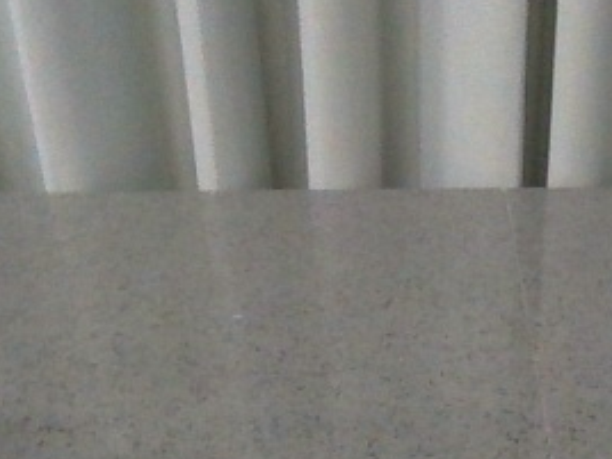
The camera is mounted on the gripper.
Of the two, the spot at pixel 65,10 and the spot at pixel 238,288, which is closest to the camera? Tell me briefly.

The nearer one is the spot at pixel 238,288.

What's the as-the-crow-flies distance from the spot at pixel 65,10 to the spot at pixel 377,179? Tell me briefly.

Looks like 9.9 in.

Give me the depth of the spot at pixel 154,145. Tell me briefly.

I'd estimate 29.2 in.

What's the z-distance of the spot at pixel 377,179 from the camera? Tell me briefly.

I'd estimate 27.9 in.

